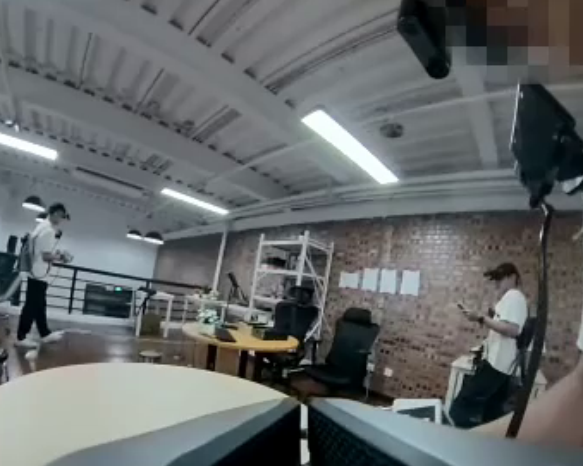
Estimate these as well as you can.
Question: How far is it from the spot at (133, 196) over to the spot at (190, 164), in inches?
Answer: 61.6 inches

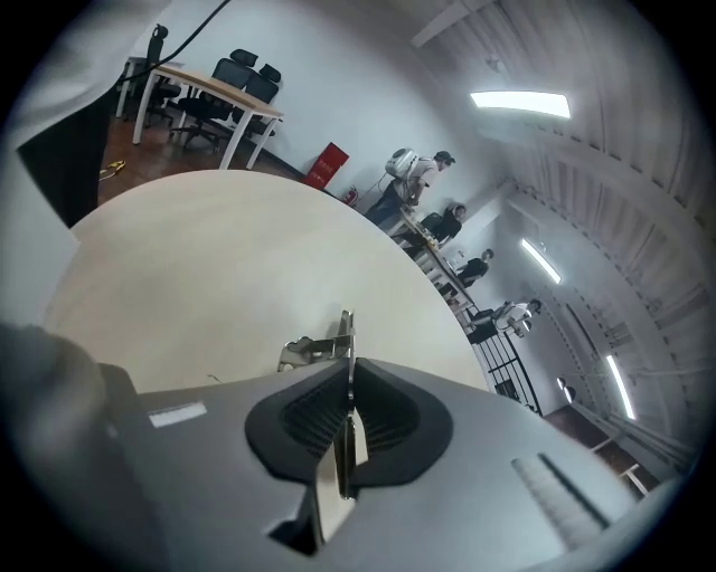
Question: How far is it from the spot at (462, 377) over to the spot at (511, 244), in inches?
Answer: 150.0 inches

